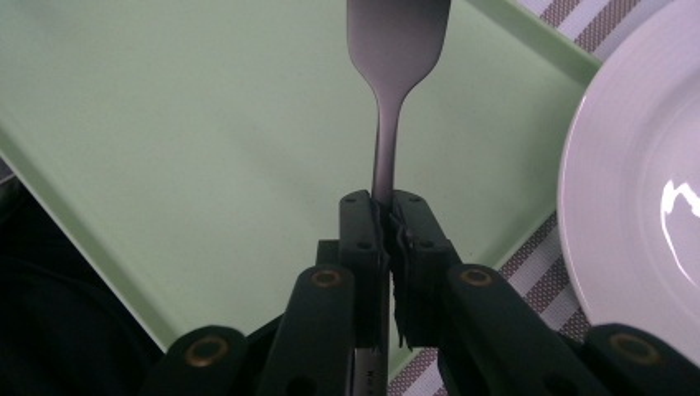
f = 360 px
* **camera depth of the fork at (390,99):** 95 mm
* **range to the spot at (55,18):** 253 mm
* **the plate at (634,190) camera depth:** 166 mm
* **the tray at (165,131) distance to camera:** 230 mm
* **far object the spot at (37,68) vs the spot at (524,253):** the spot at (37,68)
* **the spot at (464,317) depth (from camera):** 62 mm
